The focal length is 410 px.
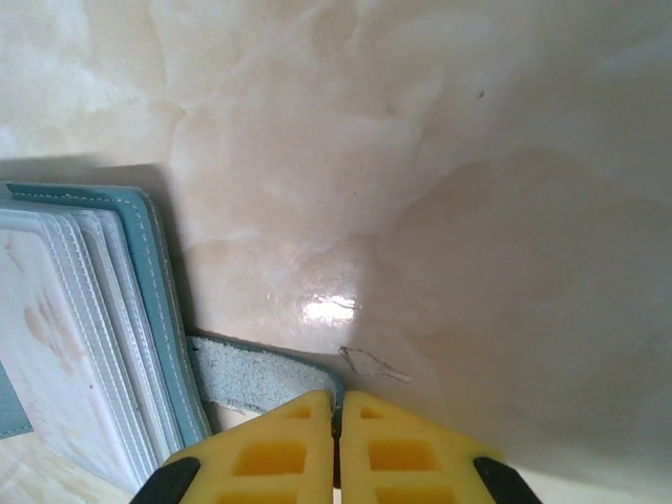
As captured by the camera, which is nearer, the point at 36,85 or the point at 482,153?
the point at 482,153

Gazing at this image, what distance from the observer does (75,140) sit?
0.105 meters

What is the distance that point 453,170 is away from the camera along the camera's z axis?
6.9cm

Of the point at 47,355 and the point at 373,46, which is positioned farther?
the point at 47,355

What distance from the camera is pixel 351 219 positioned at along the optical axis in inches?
3.16

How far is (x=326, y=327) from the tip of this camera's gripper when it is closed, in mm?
20

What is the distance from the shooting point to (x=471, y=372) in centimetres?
8.2

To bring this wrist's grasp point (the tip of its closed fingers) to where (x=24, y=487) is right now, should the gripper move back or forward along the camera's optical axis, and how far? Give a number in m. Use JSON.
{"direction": "forward", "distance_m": 0.137}

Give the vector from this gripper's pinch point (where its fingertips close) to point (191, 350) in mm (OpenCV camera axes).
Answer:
(-41, -9, 21)

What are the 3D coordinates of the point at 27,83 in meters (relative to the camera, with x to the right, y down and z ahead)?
(-0.079, -0.044, 0.104)

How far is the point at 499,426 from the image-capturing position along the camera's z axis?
0.084 meters

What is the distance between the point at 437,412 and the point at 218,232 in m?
0.063

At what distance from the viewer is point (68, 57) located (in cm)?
9.5

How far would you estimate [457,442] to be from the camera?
0.220 feet

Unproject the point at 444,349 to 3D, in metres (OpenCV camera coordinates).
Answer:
(0.022, 0.019, 0.083)

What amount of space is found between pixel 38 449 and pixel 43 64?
0.188 meters

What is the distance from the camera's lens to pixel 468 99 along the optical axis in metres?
0.064

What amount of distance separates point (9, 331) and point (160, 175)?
7.7 centimetres

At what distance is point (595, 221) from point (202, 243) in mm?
81

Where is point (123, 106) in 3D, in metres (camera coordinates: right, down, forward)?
(-0.049, -0.034, 0.094)

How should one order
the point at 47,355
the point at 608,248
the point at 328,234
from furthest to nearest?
the point at 47,355 → the point at 328,234 → the point at 608,248

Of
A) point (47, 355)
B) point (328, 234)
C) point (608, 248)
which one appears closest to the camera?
point (608, 248)

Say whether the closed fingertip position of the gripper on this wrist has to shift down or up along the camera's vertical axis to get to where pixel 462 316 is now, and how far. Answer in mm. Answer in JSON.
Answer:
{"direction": "up", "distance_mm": 24}

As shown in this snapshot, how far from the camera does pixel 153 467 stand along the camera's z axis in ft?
0.397

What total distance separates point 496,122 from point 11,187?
5.00 inches

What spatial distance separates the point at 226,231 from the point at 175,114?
0.027 m

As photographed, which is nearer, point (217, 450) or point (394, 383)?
point (217, 450)
